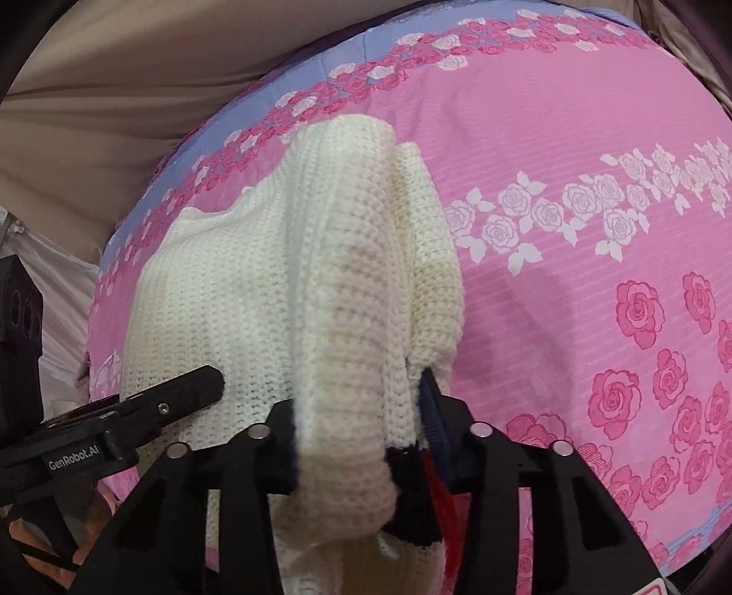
Query: From the camera's point of view, is the surface at (539, 401) more than 5.6 cm away? Return a boolean.
Result: true
Query: How far does the surface at (322, 273) lie from the point of view of this shot? Reply in plain English.
Result: The depth is 8.9 cm.
Query: The surface at (267, 340): less than 10 cm from camera? Return a boolean.
Result: false
Query: If you stretched a string from the surface at (476, 337) straight to the surface at (494, 326), how long would it be? Reply in plain English.
Result: Looks like 1.1 cm.
